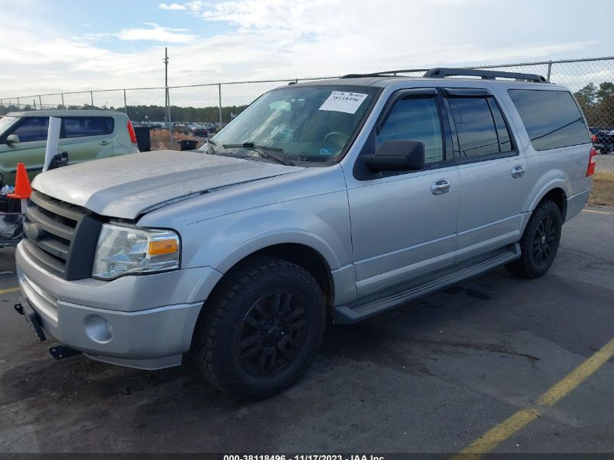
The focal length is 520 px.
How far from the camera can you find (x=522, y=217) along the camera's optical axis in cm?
490

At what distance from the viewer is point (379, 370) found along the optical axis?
3.54m

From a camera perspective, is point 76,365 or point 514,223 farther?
point 514,223

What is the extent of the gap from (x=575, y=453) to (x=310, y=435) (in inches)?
53.6

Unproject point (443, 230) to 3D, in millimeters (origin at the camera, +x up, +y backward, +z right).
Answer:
(-6, -4036, 1053)

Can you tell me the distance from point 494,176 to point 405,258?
49.1 inches

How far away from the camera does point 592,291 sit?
515 cm

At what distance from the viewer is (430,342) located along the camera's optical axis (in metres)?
4.01

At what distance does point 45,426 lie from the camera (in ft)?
9.43

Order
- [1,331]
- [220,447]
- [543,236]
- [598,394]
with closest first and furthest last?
[220,447]
[598,394]
[1,331]
[543,236]

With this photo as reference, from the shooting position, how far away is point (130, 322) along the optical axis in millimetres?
2580

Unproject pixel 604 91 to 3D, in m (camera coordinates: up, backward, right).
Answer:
(2.86, -10.84, 6.16)

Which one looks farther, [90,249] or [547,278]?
[547,278]

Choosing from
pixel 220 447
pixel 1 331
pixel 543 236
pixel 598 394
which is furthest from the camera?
pixel 543 236

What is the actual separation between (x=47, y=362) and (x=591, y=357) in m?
3.86

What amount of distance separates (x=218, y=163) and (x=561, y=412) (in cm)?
262

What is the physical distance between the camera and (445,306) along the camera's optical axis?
4.76 meters

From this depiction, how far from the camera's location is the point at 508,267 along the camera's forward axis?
5497mm

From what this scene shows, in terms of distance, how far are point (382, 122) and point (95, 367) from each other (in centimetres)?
259

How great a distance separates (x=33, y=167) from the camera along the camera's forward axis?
9093 millimetres

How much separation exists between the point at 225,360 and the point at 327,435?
2.24ft

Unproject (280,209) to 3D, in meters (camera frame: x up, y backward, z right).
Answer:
(0.12, -3.01, -0.15)
